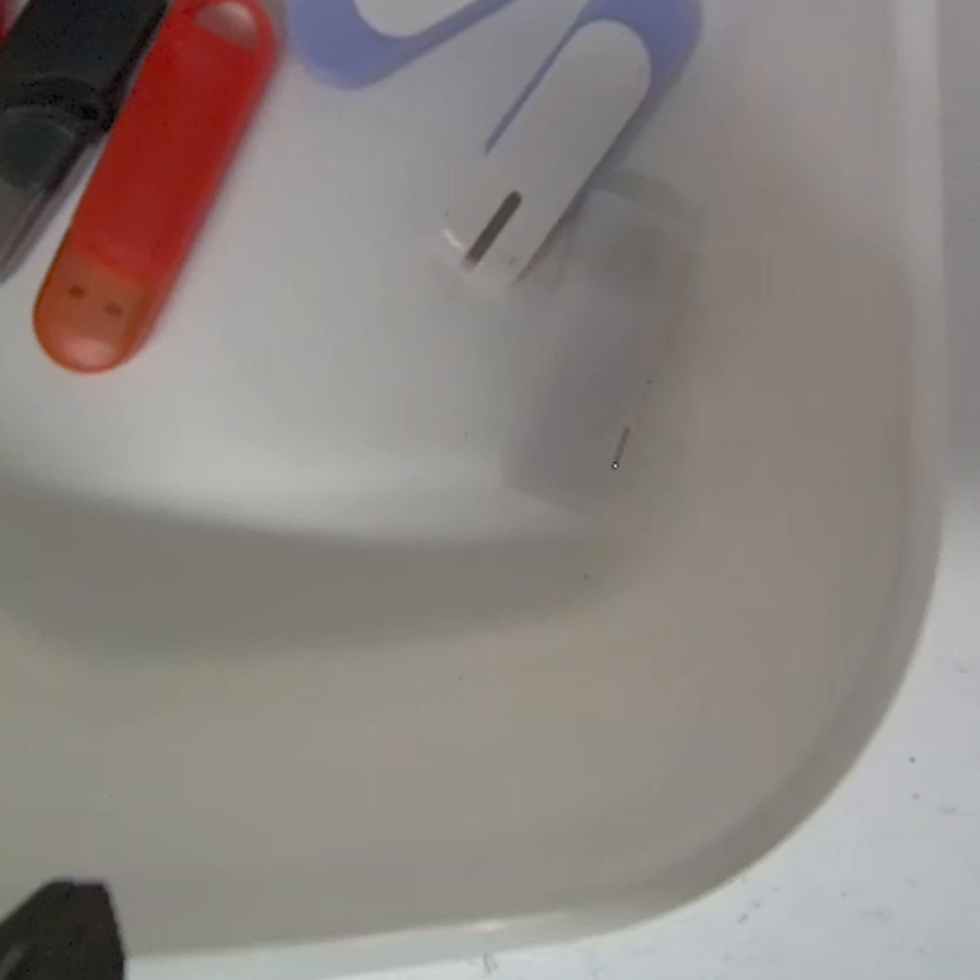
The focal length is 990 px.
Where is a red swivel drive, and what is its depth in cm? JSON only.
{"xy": [209, 65], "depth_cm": 16.4}
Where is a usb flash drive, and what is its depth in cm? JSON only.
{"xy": [33, 114], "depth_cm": 16.2}
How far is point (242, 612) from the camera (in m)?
0.17
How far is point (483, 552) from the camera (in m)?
0.18
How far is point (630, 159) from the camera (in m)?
0.18
